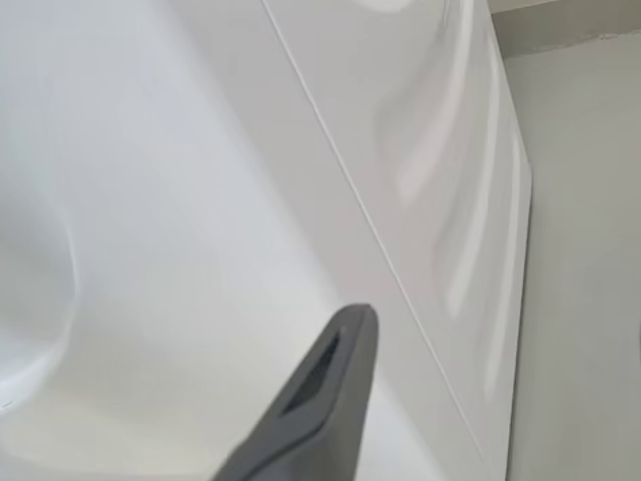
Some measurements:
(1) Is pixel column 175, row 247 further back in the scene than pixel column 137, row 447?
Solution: no
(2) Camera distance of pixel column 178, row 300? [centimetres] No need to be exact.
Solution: approx. 30 cm
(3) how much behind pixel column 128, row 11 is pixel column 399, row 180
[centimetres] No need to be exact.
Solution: approx. 14 cm
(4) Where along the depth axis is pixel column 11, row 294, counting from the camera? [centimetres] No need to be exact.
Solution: approx. 36 cm
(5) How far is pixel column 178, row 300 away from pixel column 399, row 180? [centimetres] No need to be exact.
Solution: approx. 12 cm
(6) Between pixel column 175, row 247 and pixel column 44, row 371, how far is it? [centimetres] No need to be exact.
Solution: approx. 15 cm
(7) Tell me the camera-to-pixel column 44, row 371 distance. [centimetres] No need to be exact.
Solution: approx. 39 cm
